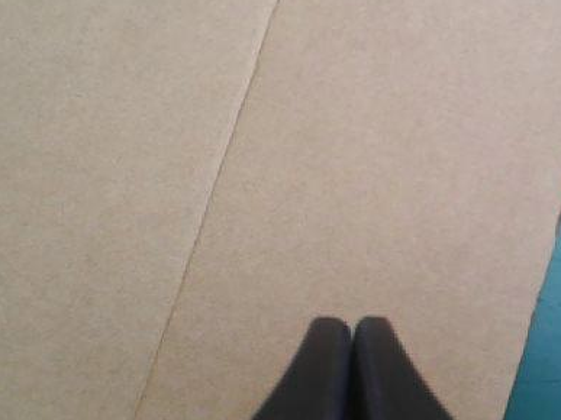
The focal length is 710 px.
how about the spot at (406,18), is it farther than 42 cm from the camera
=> nope
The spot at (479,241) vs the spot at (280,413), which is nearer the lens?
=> spot at (280,413)
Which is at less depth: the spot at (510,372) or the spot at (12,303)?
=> spot at (510,372)
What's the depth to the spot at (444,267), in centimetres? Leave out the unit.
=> 19.8
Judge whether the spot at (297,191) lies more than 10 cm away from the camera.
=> yep
